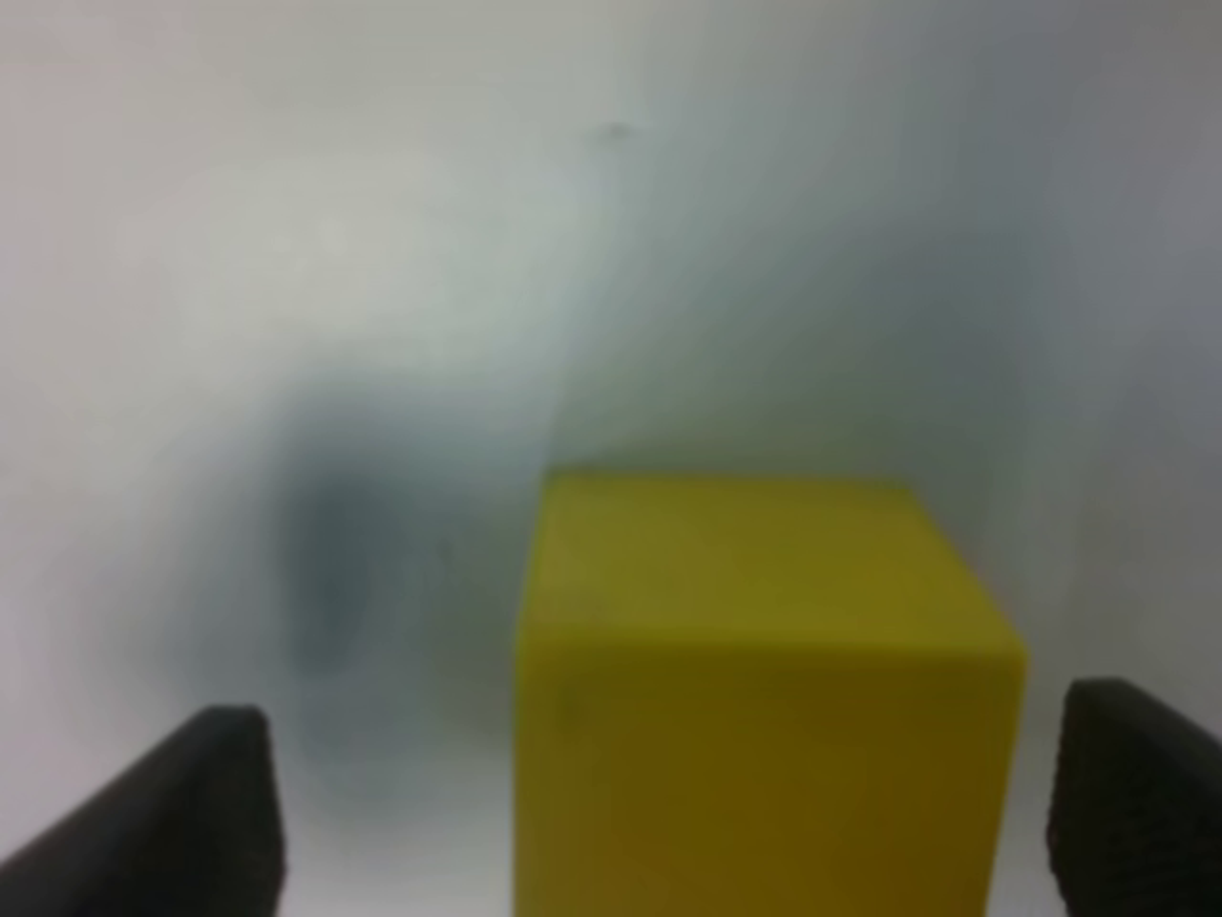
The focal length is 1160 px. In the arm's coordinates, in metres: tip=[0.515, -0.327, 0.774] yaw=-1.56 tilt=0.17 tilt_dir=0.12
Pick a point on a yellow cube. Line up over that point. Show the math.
Yellow cube: at (755, 690)
Spot straight below the gripper: (638, 749)
Error right in the picture ≈ 0.007 m
Error up in the picture ≈ 0.018 m
Picture right, in the arm's axes = (cos(yaw), sin(yaw)) = (cos(-1.56), sin(-1.56)) = (0.011, -1.000)
Picture up, in the arm's axes = (-sin(yaw), cos(yaw)) = (1.000, 0.011)
Move = error right × picture right + error up × picture up = 0.007 × (0.011, -1.000) + 0.018 × (1.000, 0.011) = (0.018, -0.007) m
Goal = tip + move = (0.515, -0.327) + (0.018, -0.007) = (0.533, -0.334) m
Distance to move = √(0.018² + (-0.007)²) = 0.019 m
Lined up already (within 0.02 m)? 0.019 < 0.02, so yes
